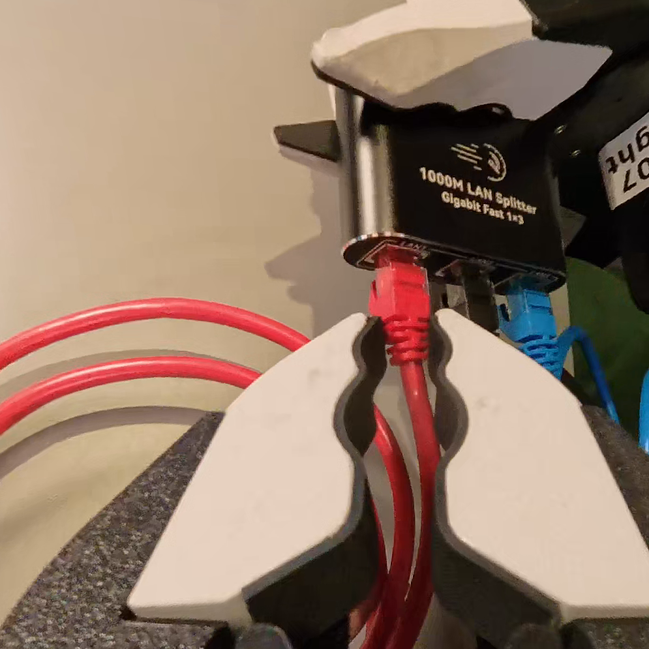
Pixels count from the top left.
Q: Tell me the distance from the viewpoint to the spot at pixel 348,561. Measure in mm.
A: Approximately 69 millimeters.
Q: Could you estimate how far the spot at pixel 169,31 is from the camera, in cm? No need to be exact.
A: Approximately 24 centimeters.
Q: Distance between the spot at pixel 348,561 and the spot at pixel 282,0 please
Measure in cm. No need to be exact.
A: Approximately 27 centimeters.
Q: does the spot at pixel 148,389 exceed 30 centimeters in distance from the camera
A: Nope.
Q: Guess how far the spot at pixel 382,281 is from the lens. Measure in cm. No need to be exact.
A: Approximately 14 centimeters.
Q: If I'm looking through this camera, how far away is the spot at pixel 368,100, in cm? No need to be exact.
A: Approximately 14 centimeters.
